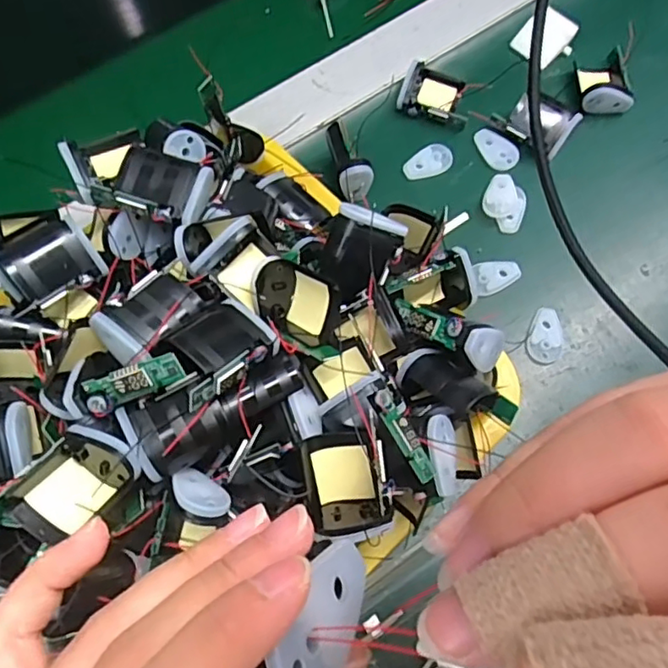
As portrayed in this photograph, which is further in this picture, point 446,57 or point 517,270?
point 446,57

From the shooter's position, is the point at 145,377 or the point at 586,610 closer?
the point at 586,610

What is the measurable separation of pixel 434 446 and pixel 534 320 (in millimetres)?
152

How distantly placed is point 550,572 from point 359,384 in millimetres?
173

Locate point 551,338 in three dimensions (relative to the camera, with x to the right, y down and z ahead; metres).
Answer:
(0.135, 0.003, 0.373)

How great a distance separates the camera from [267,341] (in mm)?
269

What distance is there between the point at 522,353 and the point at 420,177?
14.0 cm

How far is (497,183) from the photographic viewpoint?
0.41m

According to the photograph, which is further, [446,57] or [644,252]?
[446,57]

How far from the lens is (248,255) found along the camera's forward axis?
0.29 meters

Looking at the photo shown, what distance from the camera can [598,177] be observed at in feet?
1.37

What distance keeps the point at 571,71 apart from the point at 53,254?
37.4 cm

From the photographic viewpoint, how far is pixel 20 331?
281mm

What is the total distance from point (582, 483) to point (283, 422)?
183mm

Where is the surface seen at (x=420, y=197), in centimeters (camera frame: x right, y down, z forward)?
(5.9, -9.3, 41.0)

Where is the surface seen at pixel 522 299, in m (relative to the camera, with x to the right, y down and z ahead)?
(0.121, -0.022, 0.386)

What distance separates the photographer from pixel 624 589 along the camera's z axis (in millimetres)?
89

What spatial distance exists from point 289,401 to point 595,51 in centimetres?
37.2

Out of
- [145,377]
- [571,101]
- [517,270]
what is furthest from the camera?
[571,101]

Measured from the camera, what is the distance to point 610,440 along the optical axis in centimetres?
9.9

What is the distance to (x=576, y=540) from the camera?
3.68 inches

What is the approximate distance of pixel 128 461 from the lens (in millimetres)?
246

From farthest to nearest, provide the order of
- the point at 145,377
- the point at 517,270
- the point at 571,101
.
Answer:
the point at 571,101
the point at 517,270
the point at 145,377
